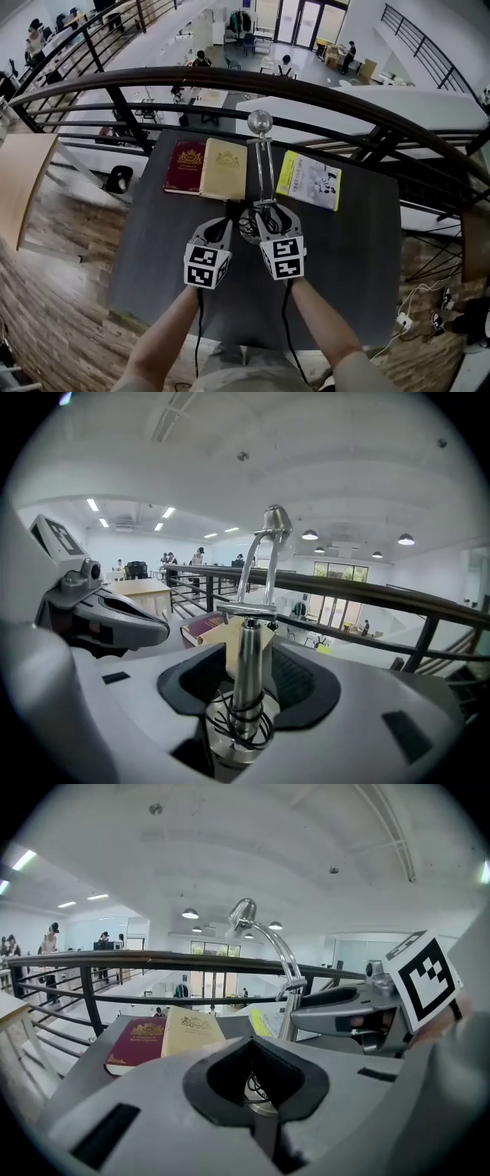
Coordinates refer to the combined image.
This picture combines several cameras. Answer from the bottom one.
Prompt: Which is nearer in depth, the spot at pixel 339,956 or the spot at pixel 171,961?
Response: spot at pixel 171,961

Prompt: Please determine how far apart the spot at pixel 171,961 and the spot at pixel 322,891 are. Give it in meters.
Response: 4.90

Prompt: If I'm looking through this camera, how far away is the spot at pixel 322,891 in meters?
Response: 3.08

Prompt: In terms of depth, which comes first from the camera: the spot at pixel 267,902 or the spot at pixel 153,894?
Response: spot at pixel 153,894

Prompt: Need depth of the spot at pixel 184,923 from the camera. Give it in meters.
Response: 5.87

